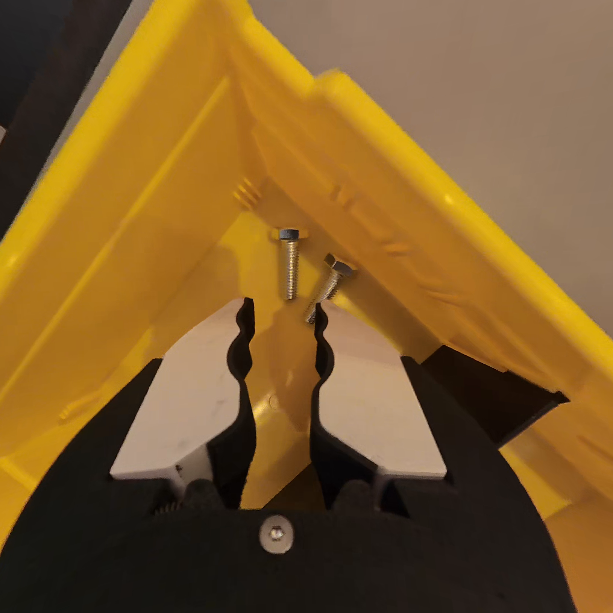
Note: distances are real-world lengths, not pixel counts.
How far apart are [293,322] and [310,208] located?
0.202 ft

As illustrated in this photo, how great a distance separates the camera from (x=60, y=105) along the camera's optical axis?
0.16 metres

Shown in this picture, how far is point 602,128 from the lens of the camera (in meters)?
0.16

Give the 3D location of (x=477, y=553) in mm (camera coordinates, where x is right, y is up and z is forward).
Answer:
(29, -42, 51)

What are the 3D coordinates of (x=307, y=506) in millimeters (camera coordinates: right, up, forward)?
(0, -106, 155)

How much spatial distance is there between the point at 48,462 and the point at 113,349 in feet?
0.23

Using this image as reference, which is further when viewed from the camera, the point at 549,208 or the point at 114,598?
the point at 549,208

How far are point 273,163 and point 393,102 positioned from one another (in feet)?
0.24

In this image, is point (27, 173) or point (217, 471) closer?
point (217, 471)

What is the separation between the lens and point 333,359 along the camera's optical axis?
9.3 centimetres

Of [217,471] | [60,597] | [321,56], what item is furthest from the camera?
[321,56]

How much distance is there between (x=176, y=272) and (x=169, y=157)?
0.07m

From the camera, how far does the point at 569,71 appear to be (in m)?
0.16

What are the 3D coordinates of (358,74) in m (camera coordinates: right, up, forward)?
(0.025, 0.112, 0.157)

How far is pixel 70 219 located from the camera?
0.244ft

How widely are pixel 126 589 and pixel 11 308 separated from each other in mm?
78

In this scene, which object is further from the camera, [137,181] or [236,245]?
[236,245]

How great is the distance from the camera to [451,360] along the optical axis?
0.511 ft

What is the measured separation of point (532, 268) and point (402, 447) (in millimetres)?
48

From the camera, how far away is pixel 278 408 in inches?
7.11

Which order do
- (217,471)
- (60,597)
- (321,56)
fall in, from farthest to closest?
(321,56) → (217,471) → (60,597)

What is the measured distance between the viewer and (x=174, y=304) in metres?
0.17

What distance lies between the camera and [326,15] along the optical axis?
0.15 meters
